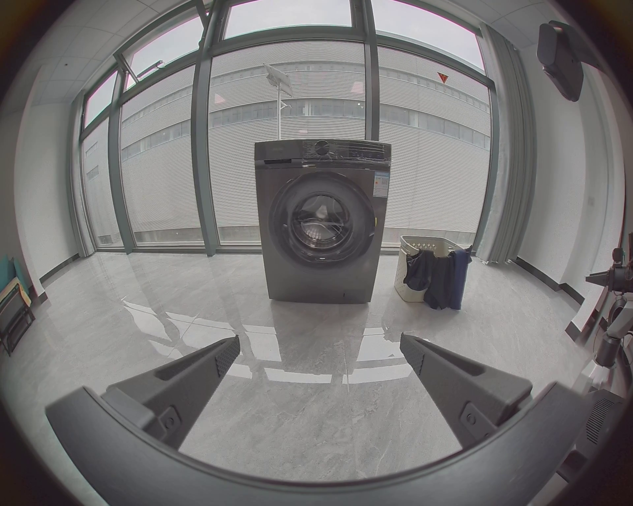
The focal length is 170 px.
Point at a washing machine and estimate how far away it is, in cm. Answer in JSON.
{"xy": [321, 190], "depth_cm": 69.5}
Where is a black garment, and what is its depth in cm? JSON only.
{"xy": [420, 262], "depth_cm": 77.6}
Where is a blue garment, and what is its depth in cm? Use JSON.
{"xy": [462, 255], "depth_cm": 76.3}
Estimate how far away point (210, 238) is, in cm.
148.8
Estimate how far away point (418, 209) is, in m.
1.475
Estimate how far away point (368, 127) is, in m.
1.106
